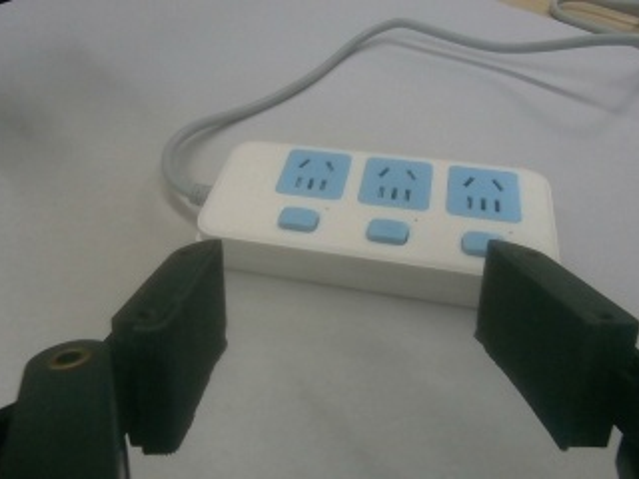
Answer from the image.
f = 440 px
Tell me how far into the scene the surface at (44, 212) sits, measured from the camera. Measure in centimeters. I'd estimate 25.9 centimeters.
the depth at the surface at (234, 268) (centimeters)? About 22.1 centimeters.
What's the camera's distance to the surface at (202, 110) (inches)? It's about 12.3 inches away.
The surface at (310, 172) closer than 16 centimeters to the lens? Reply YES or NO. NO
